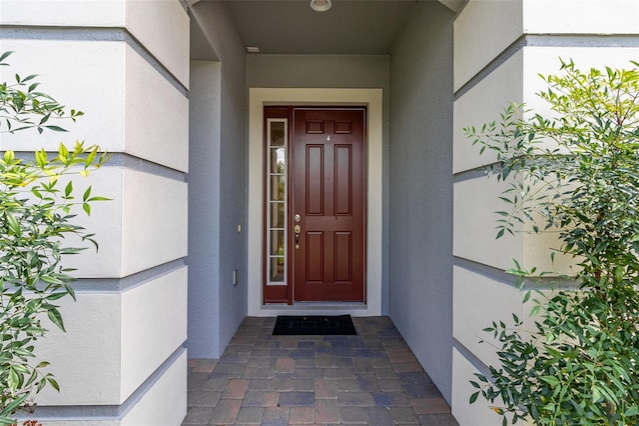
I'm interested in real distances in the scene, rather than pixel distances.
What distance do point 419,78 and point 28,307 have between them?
261 cm

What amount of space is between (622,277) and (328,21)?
9.55 feet

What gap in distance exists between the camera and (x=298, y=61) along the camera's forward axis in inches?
142

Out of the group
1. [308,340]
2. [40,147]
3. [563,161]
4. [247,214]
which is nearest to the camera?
[563,161]

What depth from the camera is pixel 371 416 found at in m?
1.89

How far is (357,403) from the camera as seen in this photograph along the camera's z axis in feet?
6.61

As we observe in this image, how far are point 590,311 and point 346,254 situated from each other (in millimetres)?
2925

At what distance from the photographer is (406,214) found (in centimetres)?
292

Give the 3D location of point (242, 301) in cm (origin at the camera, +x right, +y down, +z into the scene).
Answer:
(-80, 92, 344)

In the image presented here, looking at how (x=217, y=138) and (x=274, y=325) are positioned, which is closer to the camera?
(x=217, y=138)

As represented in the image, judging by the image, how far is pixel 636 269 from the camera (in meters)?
0.90

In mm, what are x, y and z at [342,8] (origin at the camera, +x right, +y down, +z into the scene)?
(197, -1718, 2789)

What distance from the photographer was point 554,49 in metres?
1.25

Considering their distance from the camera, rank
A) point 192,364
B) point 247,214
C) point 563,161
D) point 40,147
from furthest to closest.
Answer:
point 247,214 > point 192,364 > point 40,147 > point 563,161

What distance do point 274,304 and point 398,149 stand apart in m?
2.14

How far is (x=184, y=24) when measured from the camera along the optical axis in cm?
181

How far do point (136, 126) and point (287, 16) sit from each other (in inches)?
84.7

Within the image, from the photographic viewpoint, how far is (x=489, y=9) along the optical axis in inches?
58.5

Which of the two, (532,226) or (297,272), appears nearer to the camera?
(532,226)

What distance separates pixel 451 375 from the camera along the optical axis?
1.92 meters

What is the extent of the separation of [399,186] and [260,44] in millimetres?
2027

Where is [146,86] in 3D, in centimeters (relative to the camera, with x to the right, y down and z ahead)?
(-73, -53, 139)

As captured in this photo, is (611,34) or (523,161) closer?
(523,161)
